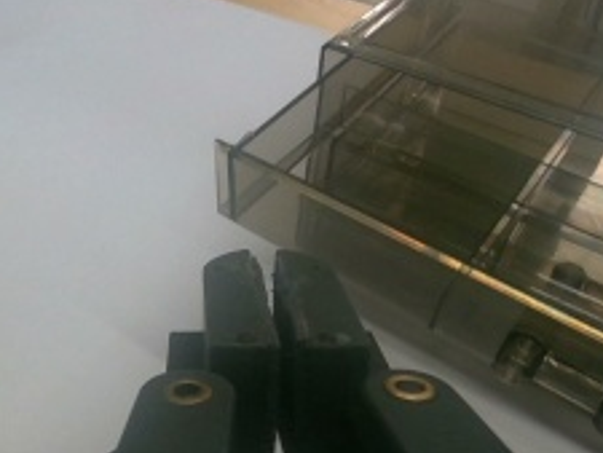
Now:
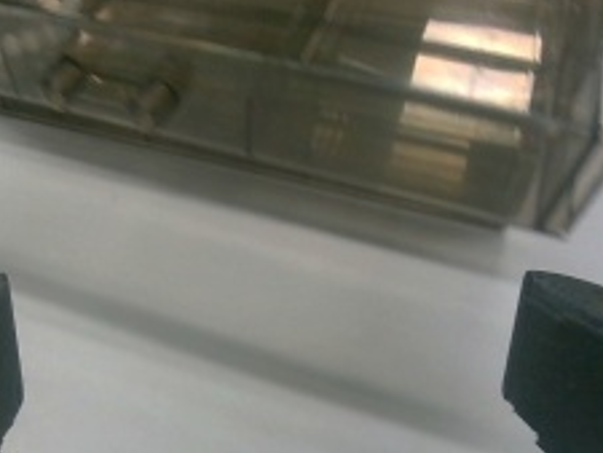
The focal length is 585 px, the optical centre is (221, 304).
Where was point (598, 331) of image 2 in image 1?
on the gripper
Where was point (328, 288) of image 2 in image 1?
out of view
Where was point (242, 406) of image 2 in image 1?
out of view
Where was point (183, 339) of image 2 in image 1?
out of view
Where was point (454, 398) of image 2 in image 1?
out of view
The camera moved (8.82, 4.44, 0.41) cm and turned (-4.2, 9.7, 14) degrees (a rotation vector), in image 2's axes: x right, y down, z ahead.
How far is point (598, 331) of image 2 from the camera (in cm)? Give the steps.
Same point in image 1: it moves with the camera, so can't triangulate
Depth ≈ 7.8 cm
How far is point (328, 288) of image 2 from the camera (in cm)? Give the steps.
Same point in image 1: out of view, so can't triangulate
Depth ≈ 21.5 cm
